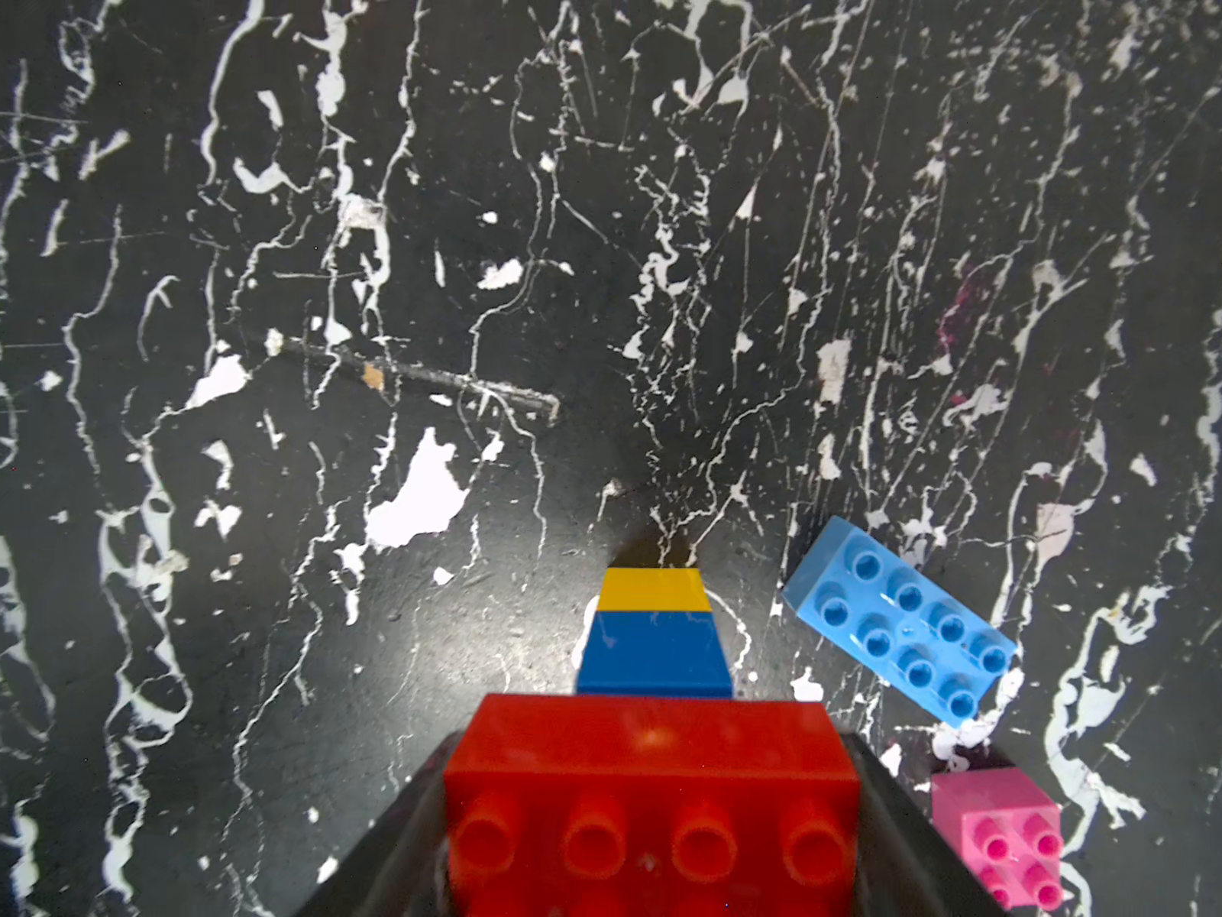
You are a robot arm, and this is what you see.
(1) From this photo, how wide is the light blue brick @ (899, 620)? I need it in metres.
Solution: I'd put it at 0.031 m.
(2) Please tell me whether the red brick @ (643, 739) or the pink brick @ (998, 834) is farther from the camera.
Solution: The pink brick is farther.
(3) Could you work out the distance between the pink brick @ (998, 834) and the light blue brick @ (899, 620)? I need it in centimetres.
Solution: Estimated: 7.2 cm.
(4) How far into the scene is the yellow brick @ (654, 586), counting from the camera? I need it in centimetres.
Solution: About 15.8 cm.
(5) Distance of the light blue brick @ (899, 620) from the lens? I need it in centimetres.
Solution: 15.9 cm or so.
